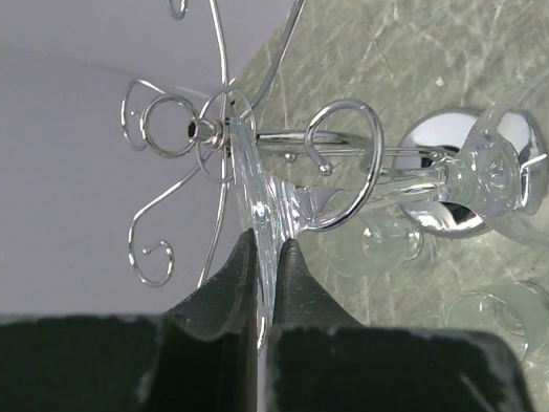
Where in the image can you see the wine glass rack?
(204, 130)

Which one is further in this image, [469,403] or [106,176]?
[106,176]

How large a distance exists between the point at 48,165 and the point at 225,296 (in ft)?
1.730

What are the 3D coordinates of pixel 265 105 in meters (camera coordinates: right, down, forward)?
(-0.014, -0.173, 0.701)

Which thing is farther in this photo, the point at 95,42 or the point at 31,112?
the point at 95,42

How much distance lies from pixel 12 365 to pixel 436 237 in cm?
49.1

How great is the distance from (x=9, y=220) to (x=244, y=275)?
0.468m

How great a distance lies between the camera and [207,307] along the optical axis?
0.084 meters

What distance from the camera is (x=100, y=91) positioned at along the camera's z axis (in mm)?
646

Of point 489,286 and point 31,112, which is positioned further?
point 31,112

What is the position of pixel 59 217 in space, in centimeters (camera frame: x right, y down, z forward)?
(-26.1, 1.4, 50.7)

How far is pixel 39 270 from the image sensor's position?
0.464 meters

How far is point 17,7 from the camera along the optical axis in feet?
1.774

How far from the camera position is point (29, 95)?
56.6cm

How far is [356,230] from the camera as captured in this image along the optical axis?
53.7cm

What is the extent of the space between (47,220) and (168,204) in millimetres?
166

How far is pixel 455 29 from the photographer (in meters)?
0.458

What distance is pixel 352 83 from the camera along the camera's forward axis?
1.860ft
